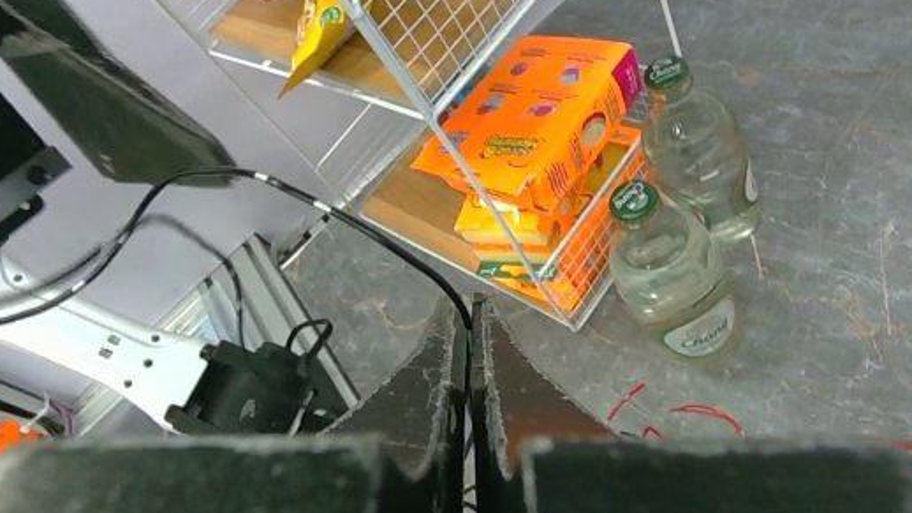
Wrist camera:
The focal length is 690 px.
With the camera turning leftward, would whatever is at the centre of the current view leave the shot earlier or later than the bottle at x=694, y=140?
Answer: later
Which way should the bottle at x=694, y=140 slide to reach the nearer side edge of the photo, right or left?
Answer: right
